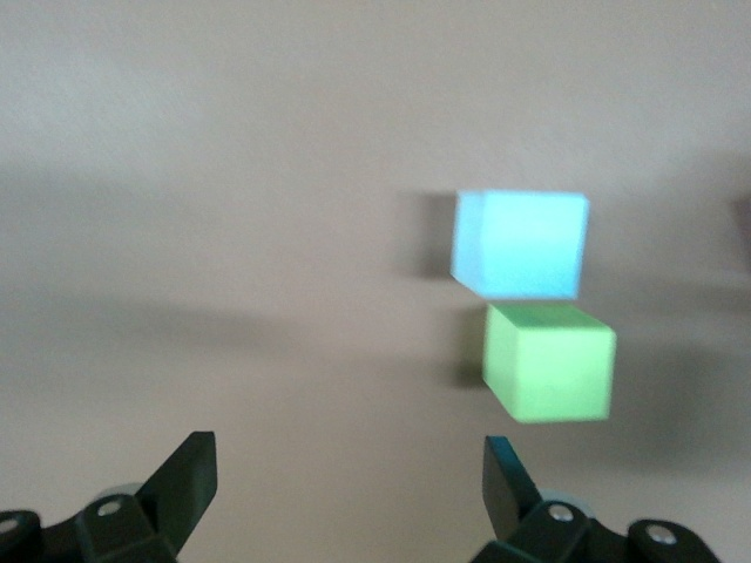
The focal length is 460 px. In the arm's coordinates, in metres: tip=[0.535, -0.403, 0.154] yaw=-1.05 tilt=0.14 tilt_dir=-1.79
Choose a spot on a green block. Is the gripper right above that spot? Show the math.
Green block: at (548, 352)
Going straight down, the gripper lands at: (341, 335)
Offset right in the picture ≈ 0.123 m
Offset up in the picture ≈ 0.000 m
Picture right, in the arm's axes = (cos(yaw), sin(yaw)) = (cos(-1.05), sin(-1.05)) = (0.498, -0.867)
Picture up, in the arm's axes = (-sin(yaw), cos(yaw)) = (0.867, 0.498)
Move = offset right · picture right + offset up · picture up = 0.123 · (0.498, -0.867) + 0.000 · (0.867, 0.498) = (0.061, -0.107) m
Goal = tip + move = (0.535, -0.403) + (0.061, -0.107) = (0.596, -0.510) m
Distance to move = √(0.061² + (-0.107)²) = 0.123 m
Lined up (within 0.02 m)? 0.123 ≥ 0.02, so no
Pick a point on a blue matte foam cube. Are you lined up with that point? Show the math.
Blue matte foam cube: at (518, 239)
Going straight down, the gripper lands at: (341, 335)
Offset right in the picture ≈ 0.099 m
Offset up in the picture ≈ 0.069 m
Picture right, in the arm's axes = (cos(yaw), sin(yaw)) = (cos(-1.05), sin(-1.05)) = (0.498, -0.867)
Picture up, in the arm's axes = (-sin(yaw), cos(yaw)) = (0.867, 0.498)
Move = offset right · picture right + offset up · picture up = 0.099 · (0.498, -0.867) + 0.069 · (0.867, 0.498) = (0.109, -0.051) m
Goal = tip + move = (0.535, -0.403) + (0.109, -0.051) = (0.644, -0.454) m
Distance to move = √(0.109² + (-0.051)²) = 0.120 m
Lined up (within 0.02 m)? 0.120 ≥ 0.02, so no
